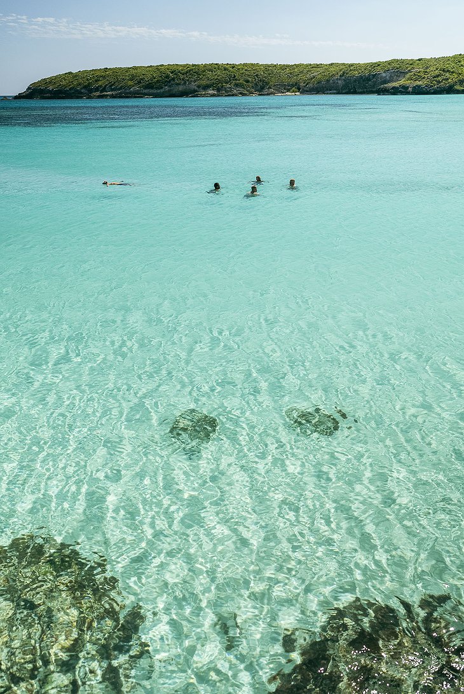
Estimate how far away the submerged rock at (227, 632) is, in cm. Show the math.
Opposite edges: (220, 613), (230, 651)
True size: about 36.0 cm
Size in pixels = sqrt((230 - 220)^2 + (651 - 613)^2) = 39 px
Focal length: about 490 px
Distance = focal length * true size / size in pixels = 490 * 36.0 / 39 = 452.3 cm
